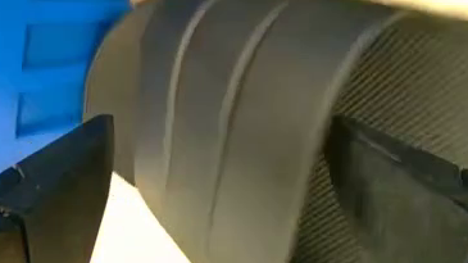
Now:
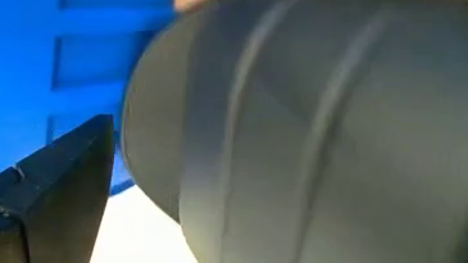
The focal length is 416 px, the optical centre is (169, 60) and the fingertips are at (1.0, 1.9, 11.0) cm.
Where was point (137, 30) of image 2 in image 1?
[97, 19]
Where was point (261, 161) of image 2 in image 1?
[196, 118]
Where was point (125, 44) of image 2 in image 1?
[85, 32]
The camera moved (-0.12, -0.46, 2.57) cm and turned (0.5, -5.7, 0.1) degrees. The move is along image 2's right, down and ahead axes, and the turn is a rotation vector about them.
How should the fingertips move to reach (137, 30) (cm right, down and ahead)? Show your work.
Match in image 1: (97, 19)
Lens distortion: small
With the camera's turn undone = (97, 19) rotated by (-0.5, 5.7, -0.1) degrees = (139, 23)
Disparity in y = 23 - 30 = -7 px, too small to triangulate
Depth by eye ≈ 17.2 cm
Right of the camera = (x - centre x) × depth / focal length = (137 - 169) × 17.2 / 416 = -1.3 cm
Down from the camera = (y - centre y) × depth / focal length = (30 - 60) × 17.2 / 416 = -1.2 cm
Offset = (right, down, depth) - fingertips = (-1.3, -1.2, 17.2) - (1.0, 1.9, 11.0) = (-2.3, -3.1, 6.2) cm
Between the fingers? no
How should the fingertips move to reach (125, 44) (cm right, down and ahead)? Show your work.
Match in image 1: (85, 32)
Lens distortion: small
With the camera's turn undone = (85, 32) rotated by (-0.5, 5.7, -0.1) degrees = (127, 36)
Disparity in y = 36 - 44 = -8 px, too small to triangulate
Depth by eye ≈ 17.2 cm
Right of the camera = (x - centre x) × depth / focal length = (125 - 169) × 17.2 / 416 = -1.8 cm
Down from the camera = (y - centre y) × depth / focal length = (44 - 60) × 17.2 / 416 = -0.7 cm
Offset = (right, down, depth) - fingertips = (-1.8, -0.7, 17.2) - (1.0, 1.9, 11.0) = (-2.8, -2.6, 6.2) cm
Between the fingers? no
